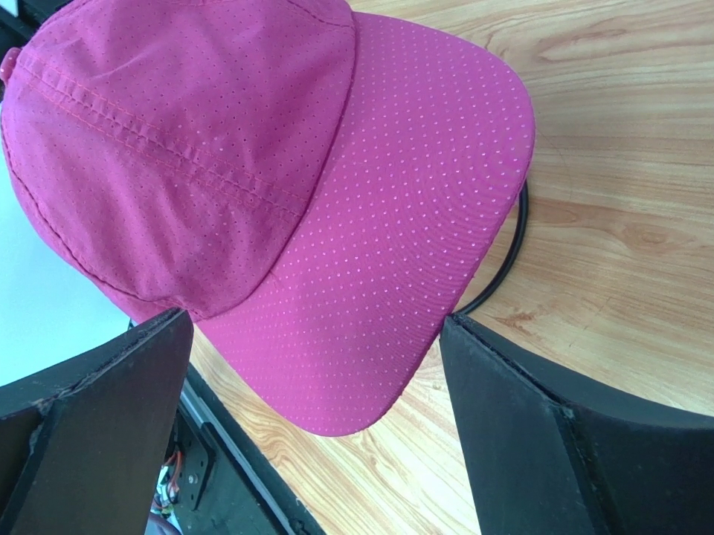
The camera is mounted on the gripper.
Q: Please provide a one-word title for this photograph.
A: Cap
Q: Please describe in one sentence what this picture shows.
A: A bright pink cap with a dotted brim is seen between two dark gripper fingers above a light wood-grain surface, with a black cable partly visible behind it.
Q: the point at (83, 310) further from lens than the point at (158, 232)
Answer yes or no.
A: Yes
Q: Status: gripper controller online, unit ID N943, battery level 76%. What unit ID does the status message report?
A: The unit ID is N943.
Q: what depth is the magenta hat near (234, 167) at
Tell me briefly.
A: 17.2 cm from the camera.
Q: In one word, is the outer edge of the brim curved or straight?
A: Curved
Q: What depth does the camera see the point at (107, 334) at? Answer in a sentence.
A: The depth is 79.4 cm.
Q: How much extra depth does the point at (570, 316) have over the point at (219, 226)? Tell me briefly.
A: About 7.9 cm.
